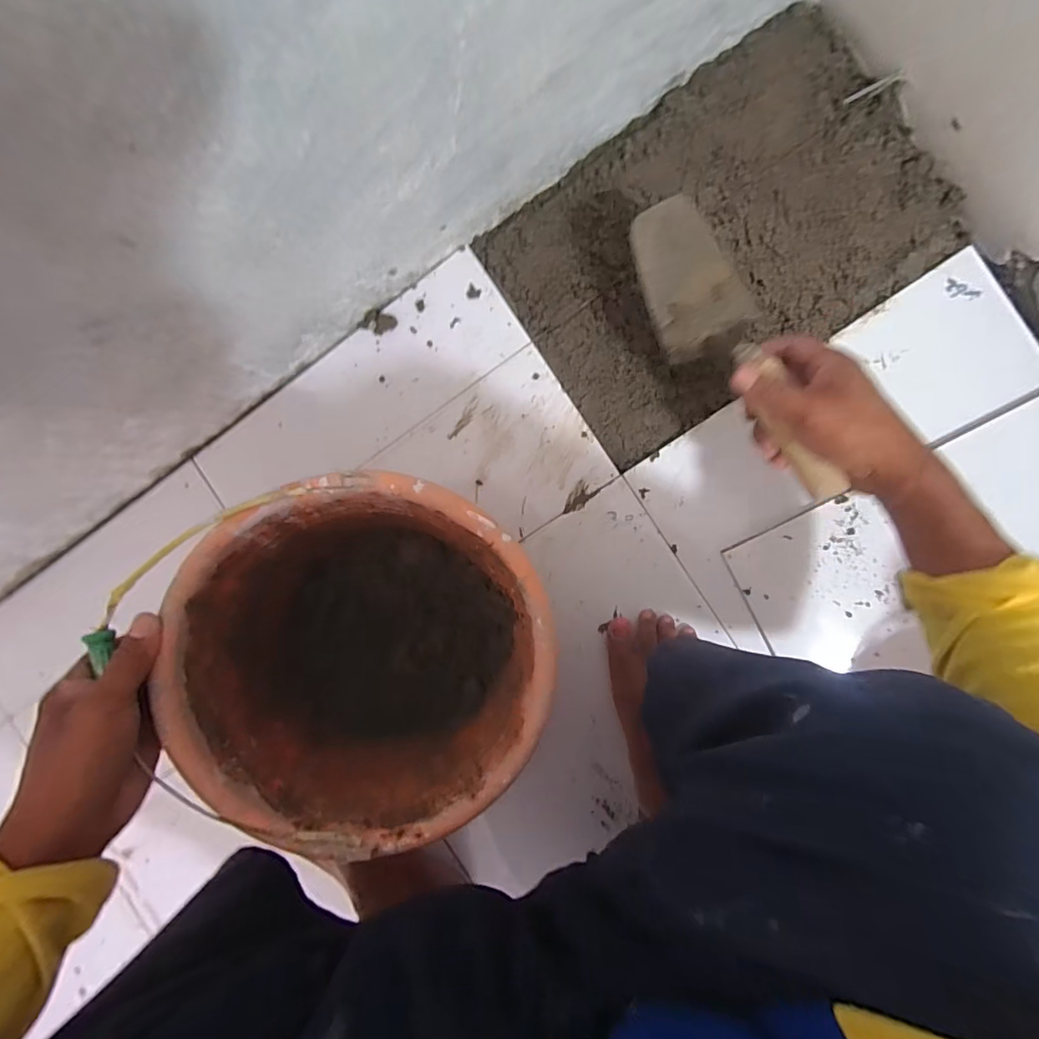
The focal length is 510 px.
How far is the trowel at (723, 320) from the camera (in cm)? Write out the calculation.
Opposite edges: (662, 200), (816, 501)
Real span ~ 29.3 cm
Apparent span = sqrt((816 - 662)**2 + (501 - 200)**2) = 338 px
Distance from the camera = focal length * real span / apparent span = 510 * 29.3 / 338 = 44.2 cm
